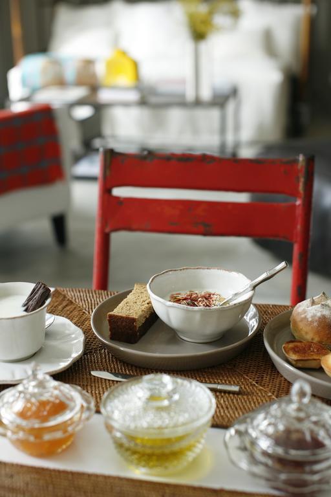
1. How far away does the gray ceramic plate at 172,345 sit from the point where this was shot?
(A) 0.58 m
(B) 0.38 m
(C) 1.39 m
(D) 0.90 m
(C)
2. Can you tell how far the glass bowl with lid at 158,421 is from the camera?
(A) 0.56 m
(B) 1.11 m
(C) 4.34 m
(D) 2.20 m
(B)
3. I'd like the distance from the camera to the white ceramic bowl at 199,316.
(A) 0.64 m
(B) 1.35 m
(B)
